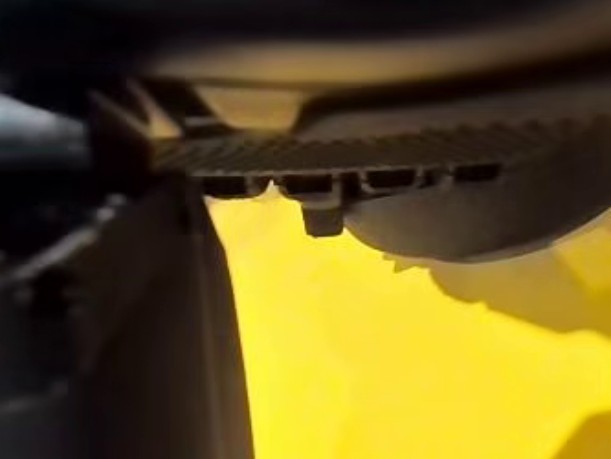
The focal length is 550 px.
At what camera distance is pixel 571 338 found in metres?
0.15

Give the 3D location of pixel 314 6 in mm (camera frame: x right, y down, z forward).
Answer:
(1, -19, 50)

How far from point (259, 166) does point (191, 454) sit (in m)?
0.03

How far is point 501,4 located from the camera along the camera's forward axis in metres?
0.05

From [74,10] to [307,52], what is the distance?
20mm

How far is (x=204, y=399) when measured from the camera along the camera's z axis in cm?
5.8

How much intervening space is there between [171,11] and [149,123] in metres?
0.01

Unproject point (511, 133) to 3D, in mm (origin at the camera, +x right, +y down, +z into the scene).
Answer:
(25, -11, 68)

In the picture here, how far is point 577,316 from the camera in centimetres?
15.4

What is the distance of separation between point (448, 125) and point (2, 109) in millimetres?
45

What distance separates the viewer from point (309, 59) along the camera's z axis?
53mm

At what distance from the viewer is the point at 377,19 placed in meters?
0.05

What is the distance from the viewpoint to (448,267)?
0.593 ft

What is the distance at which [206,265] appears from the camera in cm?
6.5

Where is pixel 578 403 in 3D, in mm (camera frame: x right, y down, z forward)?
(74, 47, 143)

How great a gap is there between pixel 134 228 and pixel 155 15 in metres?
0.02

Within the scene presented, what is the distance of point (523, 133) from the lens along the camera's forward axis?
2.69 inches
